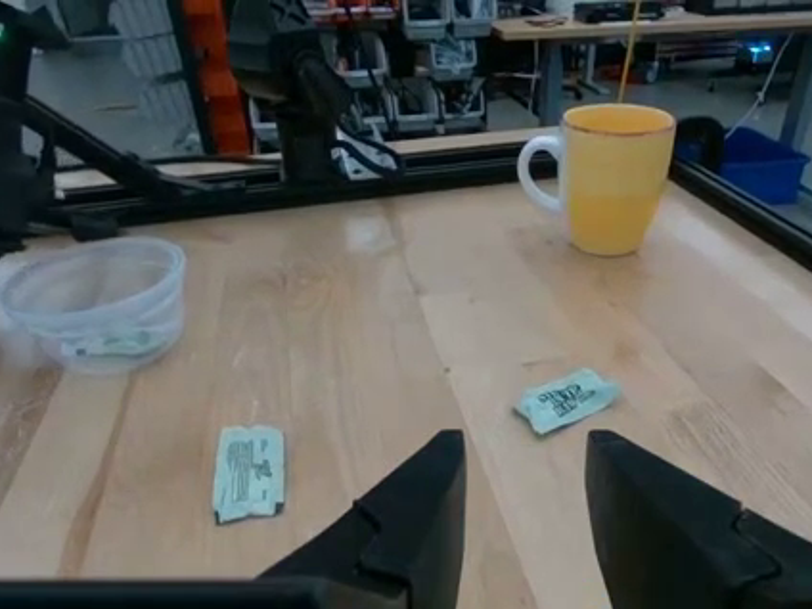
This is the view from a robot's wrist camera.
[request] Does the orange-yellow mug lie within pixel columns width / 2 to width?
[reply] yes
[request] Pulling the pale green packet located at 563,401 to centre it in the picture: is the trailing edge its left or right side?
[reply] right
